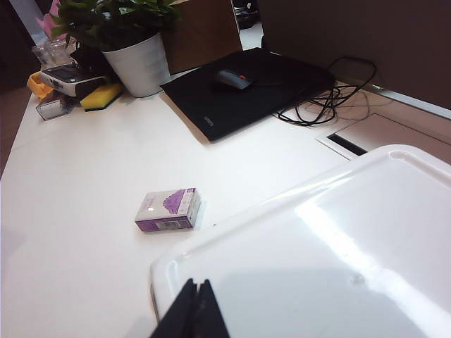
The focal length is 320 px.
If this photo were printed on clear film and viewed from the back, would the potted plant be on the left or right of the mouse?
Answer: right
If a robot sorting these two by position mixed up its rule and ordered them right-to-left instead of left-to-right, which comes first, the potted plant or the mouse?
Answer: the mouse
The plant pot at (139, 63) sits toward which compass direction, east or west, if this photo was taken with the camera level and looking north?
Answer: west
